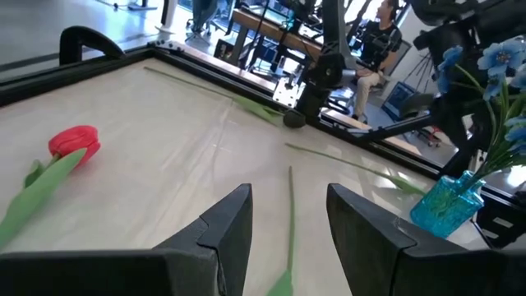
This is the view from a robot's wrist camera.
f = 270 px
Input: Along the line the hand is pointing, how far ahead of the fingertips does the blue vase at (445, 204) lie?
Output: Around 24.1 centimetres to go.
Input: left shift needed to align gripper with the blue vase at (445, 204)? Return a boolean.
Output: False
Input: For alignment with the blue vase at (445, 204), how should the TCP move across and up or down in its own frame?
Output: Move the gripper 25.1 centimetres right and 15.0 centimetres down.
